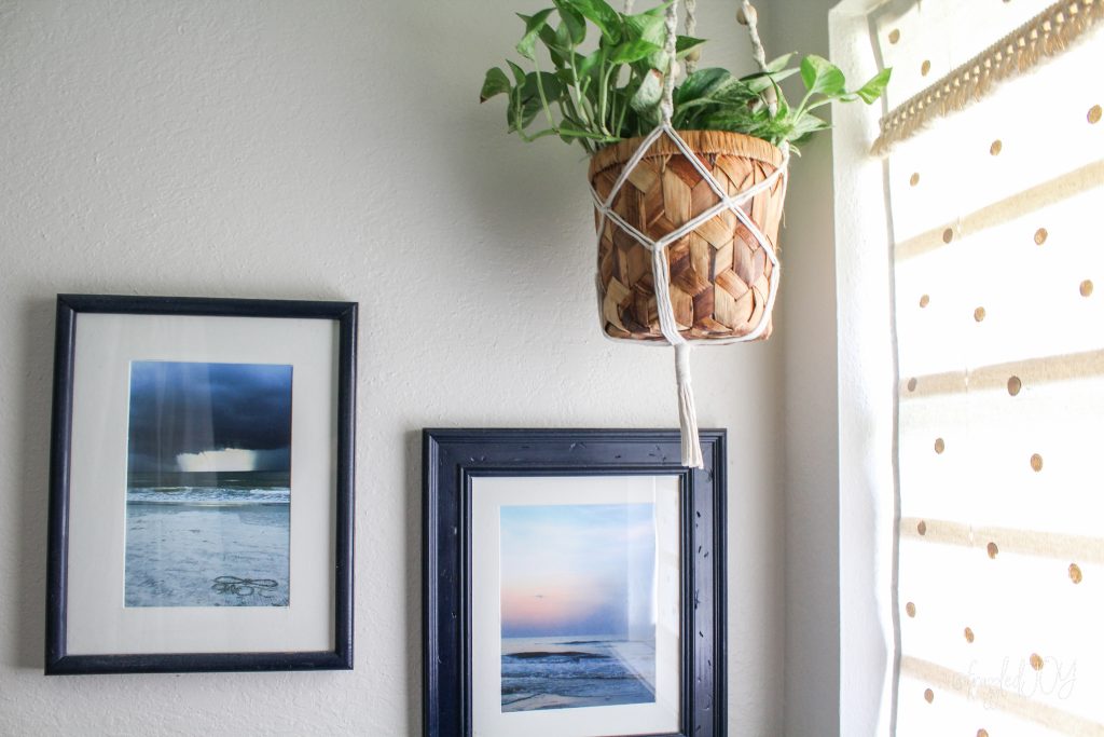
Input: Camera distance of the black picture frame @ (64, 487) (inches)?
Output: about 45 in
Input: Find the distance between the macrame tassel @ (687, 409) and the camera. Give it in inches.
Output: about 44 in
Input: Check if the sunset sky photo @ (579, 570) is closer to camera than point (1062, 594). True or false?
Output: false
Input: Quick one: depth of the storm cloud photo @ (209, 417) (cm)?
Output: about 117 cm
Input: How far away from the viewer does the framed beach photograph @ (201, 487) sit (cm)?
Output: about 117 cm
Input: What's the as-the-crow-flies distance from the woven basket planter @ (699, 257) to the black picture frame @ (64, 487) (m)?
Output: about 0.59 m
